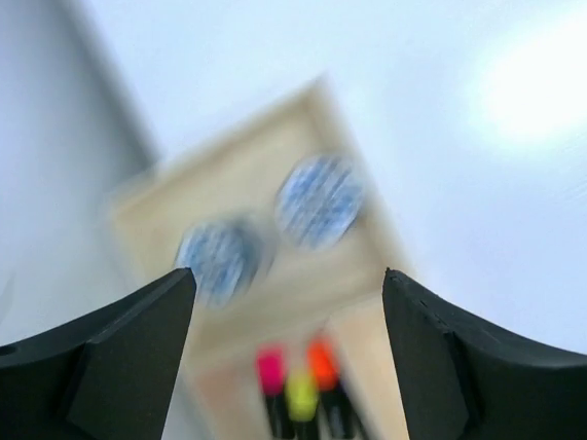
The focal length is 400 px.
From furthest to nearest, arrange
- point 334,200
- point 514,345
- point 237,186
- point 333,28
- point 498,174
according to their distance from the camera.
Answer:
point 237,186, point 333,28, point 498,174, point 334,200, point 514,345

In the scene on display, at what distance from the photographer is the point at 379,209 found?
0.357 meters

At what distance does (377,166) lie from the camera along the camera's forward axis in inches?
13.89

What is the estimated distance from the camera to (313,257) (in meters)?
0.380

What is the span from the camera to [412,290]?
0.116 m

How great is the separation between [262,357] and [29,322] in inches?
8.07

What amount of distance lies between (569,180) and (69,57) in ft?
1.702

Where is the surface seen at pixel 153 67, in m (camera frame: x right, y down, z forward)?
(-0.140, -0.153, 0.407)

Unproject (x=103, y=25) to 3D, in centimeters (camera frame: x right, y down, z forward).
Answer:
(-19.5, -20.0, 41.8)

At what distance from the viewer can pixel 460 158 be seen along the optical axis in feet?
1.088

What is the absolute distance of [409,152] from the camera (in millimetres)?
344

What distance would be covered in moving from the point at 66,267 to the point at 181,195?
12.3 centimetres

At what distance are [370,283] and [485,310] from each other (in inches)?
3.99

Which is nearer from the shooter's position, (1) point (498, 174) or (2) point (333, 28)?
(1) point (498, 174)

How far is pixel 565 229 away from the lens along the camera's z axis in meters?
0.314

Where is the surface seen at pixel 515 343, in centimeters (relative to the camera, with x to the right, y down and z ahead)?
(4.4, 2.4, 7.7)

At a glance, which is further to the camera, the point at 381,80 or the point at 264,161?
the point at 264,161

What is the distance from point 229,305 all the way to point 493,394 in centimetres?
37.1

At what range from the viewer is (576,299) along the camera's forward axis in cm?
31.9

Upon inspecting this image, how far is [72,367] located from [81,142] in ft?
1.345

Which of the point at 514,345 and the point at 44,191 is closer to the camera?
the point at 514,345

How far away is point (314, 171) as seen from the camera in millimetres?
296

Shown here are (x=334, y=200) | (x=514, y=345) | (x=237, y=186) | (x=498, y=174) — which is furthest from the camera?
(x=237, y=186)
